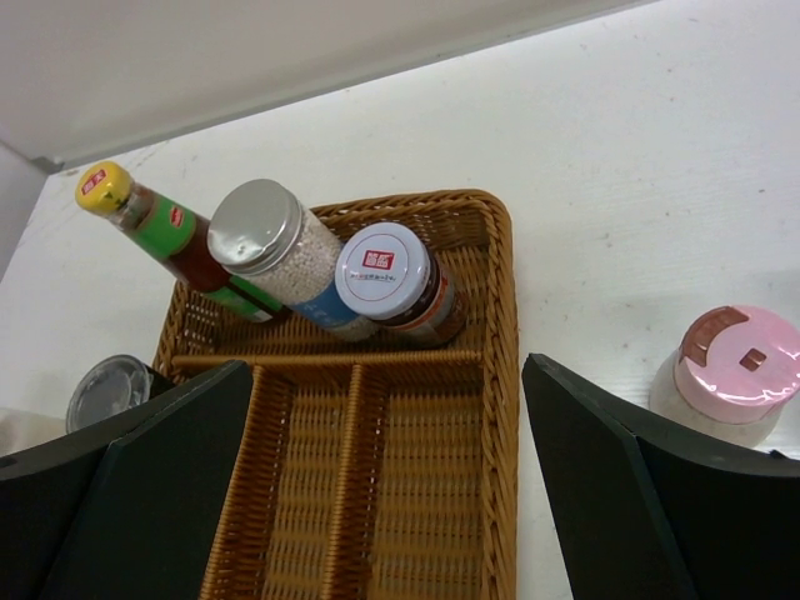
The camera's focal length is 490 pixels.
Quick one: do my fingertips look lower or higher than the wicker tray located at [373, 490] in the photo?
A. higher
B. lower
A. higher
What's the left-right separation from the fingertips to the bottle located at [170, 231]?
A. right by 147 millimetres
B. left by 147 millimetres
B. left by 147 millimetres
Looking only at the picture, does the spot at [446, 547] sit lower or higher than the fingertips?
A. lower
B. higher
A. lower
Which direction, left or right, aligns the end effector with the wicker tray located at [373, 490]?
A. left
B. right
A. left
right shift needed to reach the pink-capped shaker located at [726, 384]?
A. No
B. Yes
B. Yes
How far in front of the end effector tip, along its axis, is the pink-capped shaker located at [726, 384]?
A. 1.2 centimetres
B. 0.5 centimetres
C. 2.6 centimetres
C. 2.6 centimetres
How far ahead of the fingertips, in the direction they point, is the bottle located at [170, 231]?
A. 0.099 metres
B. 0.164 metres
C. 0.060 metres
B. 0.164 metres
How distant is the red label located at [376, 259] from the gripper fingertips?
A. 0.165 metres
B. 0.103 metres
A. 0.165 metres
